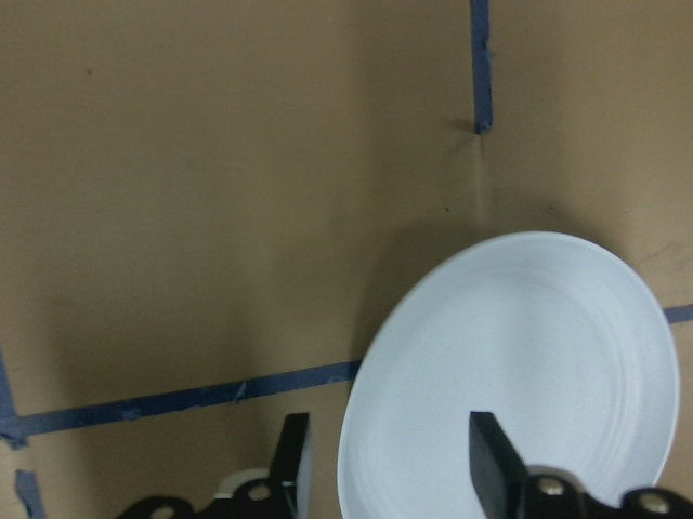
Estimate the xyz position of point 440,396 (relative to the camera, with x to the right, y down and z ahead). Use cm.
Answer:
(4.8, 7.2, 26.8)

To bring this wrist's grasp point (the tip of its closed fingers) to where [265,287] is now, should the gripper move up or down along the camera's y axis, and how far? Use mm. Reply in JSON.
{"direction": "up", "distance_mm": 45}

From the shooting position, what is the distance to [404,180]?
251 mm

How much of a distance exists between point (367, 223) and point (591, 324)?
0.139 m

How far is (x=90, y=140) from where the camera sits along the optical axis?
0.217 m

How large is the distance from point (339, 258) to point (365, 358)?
0.165ft

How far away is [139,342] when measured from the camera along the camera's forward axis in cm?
23.4

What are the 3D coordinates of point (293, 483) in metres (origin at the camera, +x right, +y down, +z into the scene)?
(-0.013, 0.051, 0.115)

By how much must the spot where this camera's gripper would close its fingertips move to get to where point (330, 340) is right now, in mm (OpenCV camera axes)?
(-22, -18, 94)

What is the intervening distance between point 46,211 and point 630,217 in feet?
0.977

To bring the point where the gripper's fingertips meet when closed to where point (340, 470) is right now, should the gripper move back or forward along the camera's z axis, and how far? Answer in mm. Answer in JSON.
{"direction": "forward", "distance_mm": 84}

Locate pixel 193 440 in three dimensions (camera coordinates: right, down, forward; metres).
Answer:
(-0.077, 0.088, 0.247)

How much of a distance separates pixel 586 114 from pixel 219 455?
26.0 cm

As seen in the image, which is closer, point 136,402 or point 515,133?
point 136,402

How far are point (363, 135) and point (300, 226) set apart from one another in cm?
5.4

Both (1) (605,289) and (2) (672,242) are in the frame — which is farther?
(2) (672,242)

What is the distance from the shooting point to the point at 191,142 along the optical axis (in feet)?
0.743

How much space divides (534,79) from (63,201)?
0.233m

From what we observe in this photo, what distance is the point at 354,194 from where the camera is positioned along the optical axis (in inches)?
9.70

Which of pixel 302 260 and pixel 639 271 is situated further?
pixel 639 271

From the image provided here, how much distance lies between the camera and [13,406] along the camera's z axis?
22.7 cm

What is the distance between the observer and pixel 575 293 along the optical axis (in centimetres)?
26.7

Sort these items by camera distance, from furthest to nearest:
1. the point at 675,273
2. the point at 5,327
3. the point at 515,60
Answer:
1. the point at 675,273
2. the point at 515,60
3. the point at 5,327

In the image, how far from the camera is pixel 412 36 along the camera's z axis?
0.241m

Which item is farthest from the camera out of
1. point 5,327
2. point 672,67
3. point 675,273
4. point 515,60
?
point 675,273

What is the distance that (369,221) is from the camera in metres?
0.250

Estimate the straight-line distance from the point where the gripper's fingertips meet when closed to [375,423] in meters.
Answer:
0.101
